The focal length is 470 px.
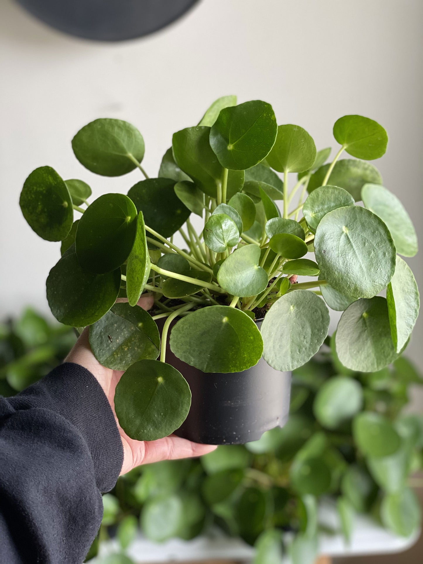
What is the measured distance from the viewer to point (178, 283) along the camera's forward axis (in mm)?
501

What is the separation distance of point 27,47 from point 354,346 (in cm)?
107

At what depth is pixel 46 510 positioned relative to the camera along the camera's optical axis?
18.0 inches

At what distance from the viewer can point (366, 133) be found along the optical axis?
0.55 m

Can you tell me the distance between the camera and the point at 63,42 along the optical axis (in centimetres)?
113

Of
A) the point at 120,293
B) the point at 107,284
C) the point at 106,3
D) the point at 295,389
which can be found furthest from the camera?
the point at 295,389

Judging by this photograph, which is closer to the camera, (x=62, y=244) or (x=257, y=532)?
(x=62, y=244)

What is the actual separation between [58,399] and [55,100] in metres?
0.87

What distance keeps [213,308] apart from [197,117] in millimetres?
849

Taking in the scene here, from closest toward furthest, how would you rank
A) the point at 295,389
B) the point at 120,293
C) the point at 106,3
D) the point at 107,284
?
the point at 107,284
the point at 120,293
the point at 106,3
the point at 295,389

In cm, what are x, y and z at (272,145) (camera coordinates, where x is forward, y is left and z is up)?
(47, -6, 14)

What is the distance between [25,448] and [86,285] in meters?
0.19

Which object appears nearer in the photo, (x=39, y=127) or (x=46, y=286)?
(x=46, y=286)

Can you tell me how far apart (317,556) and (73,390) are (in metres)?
1.07

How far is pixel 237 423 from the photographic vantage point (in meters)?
0.56

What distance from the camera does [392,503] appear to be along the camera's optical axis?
1256mm

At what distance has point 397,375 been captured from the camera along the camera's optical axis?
1295mm

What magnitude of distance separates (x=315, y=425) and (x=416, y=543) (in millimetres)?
606

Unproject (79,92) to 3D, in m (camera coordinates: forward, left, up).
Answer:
(1.16, 0.33, 0.47)

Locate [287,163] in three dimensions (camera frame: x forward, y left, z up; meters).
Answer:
(0.57, -0.09, 0.14)

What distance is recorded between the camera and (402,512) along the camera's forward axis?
1.25m

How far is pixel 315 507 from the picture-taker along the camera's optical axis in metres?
1.25

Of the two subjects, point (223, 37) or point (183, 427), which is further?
point (223, 37)
